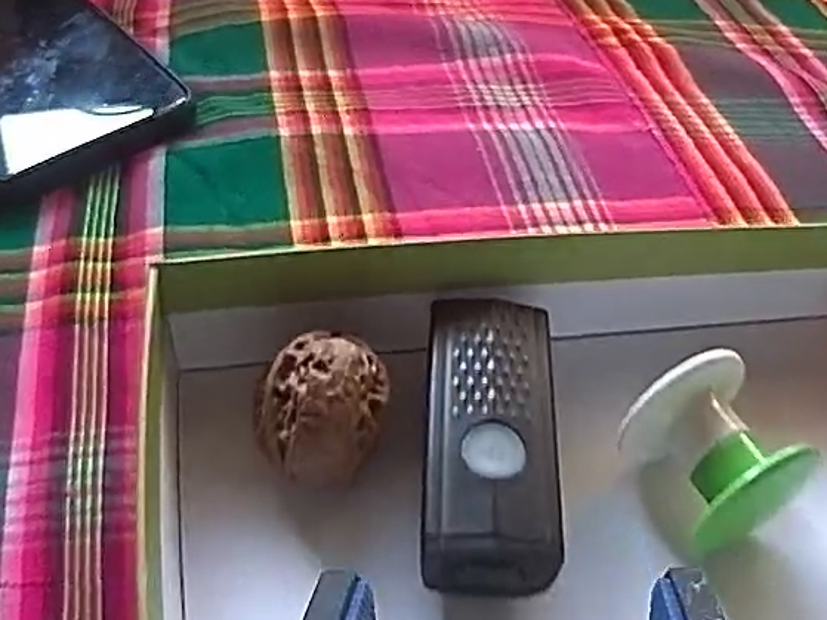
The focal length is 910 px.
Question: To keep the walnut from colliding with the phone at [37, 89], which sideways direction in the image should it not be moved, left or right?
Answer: left

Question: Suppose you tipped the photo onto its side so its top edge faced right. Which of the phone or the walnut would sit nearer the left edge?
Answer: the walnut

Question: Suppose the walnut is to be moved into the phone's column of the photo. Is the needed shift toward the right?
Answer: no

